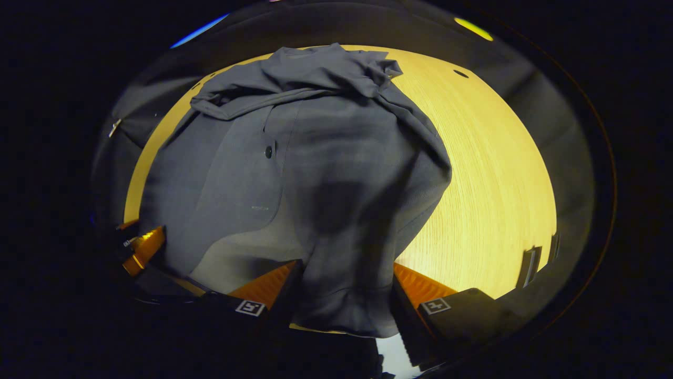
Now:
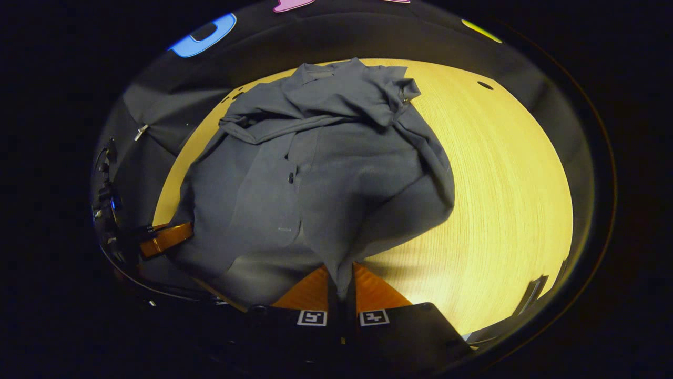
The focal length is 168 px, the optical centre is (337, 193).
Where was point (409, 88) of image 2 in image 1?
[391, 68]
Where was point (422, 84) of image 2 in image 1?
[403, 67]
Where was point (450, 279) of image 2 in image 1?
[450, 246]
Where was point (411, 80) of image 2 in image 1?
[393, 61]
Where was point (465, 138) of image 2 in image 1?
[445, 115]
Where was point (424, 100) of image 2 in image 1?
[403, 81]
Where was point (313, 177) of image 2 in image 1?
[293, 150]
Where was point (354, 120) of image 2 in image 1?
[335, 93]
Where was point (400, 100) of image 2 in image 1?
[385, 74]
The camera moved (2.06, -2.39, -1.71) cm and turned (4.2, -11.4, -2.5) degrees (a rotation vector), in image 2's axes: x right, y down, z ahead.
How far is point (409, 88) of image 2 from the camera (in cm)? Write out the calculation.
In image 1: (391, 68)
Lens distortion: too large to triangulate
Depth by eye ≈ 21.4 cm
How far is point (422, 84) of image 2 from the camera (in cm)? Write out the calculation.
In image 1: (403, 67)
Lens distortion: too large to triangulate
Depth by eye ≈ 27.0 cm
